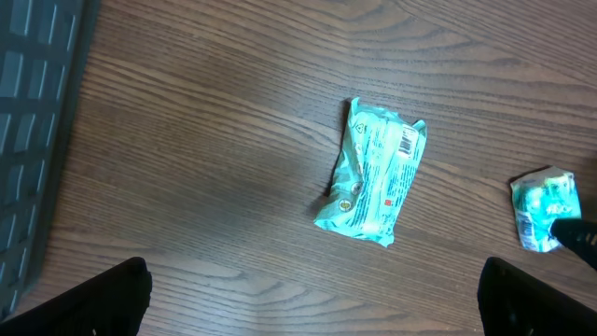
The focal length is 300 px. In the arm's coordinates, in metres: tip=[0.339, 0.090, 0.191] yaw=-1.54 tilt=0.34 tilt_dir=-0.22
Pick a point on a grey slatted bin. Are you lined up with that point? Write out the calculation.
Grey slatted bin: at (44, 34)
Going straight down, the gripper lands at: (280, 178)
Error right in the image ≈ -0.152 m
Error up in the image ≈ 0.105 m
Image right, in the arm's axes = (cos(yaw), sin(yaw)) = (cos(-1.54), sin(-1.54)) = (0.031, -1.000)
Image up, in the arm's axes = (-sin(yaw), cos(yaw)) = (1.000, 0.031)
Move = error right × image right + error up × image up = -0.152 × (0.031, -1.000) + 0.105 × (1.000, 0.031) = (0.100, 0.155) m
Goal = tip + move = (0.339, 0.090) + (0.100, 0.155) = (0.439, 0.245) m
Distance to move = √(0.100² + 0.155²) = 0.184 m
Lined up (within 0.02 m)? 0.184 ≥ 0.02, so no
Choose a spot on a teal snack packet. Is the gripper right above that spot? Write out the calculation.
Teal snack packet: at (546, 202)
Going straight down, the gripper lands at: (280, 178)
Error right in the image ≈ 0.256 m
Error up in the image ≈ -0.020 m
Image right, in the arm's axes = (cos(yaw), sin(yaw)) = (cos(-1.54), sin(-1.54)) = (0.031, -1.000)
Image up, in the arm's axes = (-sin(yaw), cos(yaw)) = (1.000, 0.031)
Move = error right × image right + error up × image up = 0.256 × (0.031, -1.000) + (-0.020) × (1.000, 0.031) = (-0.012, -0.257) m
Goal = tip + move = (0.339, 0.090) + (-0.012, -0.257) = (0.327, -0.167) m
Distance to move = √((-0.012)² + (-0.257)²) = 0.257 m
Lined up (within 0.02 m)? 0.257 ≥ 0.02, so no
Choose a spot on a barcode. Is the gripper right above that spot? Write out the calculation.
Barcode: at (409, 133)
Going straight down, the gripper lands at: (280, 178)
Error right in the image ≈ 0.114 m
Error up in the image ≈ 0.044 m
Image right, in the arm's axes = (cos(yaw), sin(yaw)) = (cos(-1.54), sin(-1.54)) = (0.031, -1.000)
Image up, in the arm's axes = (-sin(yaw), cos(yaw)) = (1.000, 0.031)
Move = error right × image right + error up × image up = 0.114 × (0.031, -1.000) + 0.044 × (1.000, 0.031) = (0.048, -0.113) m
Goal = tip + move = (0.339, 0.090) + (0.048, -0.113) = (0.387, -0.023) m
Distance to move = √(0.048² + (-0.113)²) = 0.123 m
Lined up (within 0.02 m)? 0.123 ≥ 0.02, so no
